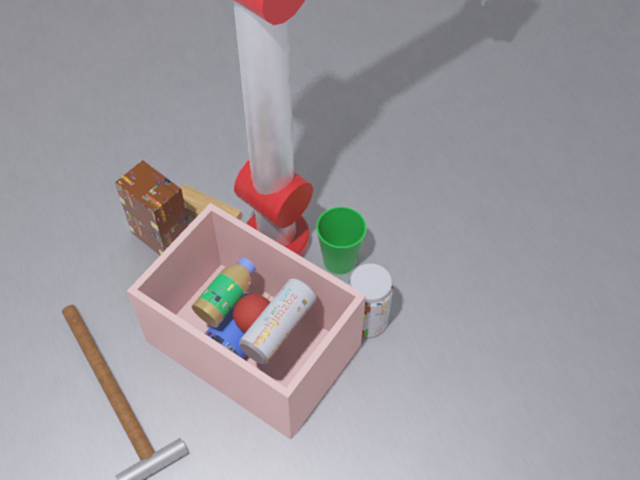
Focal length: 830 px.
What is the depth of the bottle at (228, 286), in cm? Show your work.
True size ≈ 11.8 cm
Opposite edges: (202, 318), (250, 261)
Size in the image = √((250 − 202)² + (318 − 261)²) = 75 px
Depth = focal length × true size / size in the image = 830 × 11.8 / 75 = 130.6 cm
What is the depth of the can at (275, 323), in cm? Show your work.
True size ≈ 13.8 cm
Opposite edges: (249, 356), (307, 284)
Size in the image = √((307 − 249)² + (356 − 284)²) = 92 px
Depth = focal length × true size / size in the image = 830 × 13.8 / 92 = 124.5 cm
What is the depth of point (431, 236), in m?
1.516
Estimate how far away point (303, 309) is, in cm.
125.8
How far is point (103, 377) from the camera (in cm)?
133.3
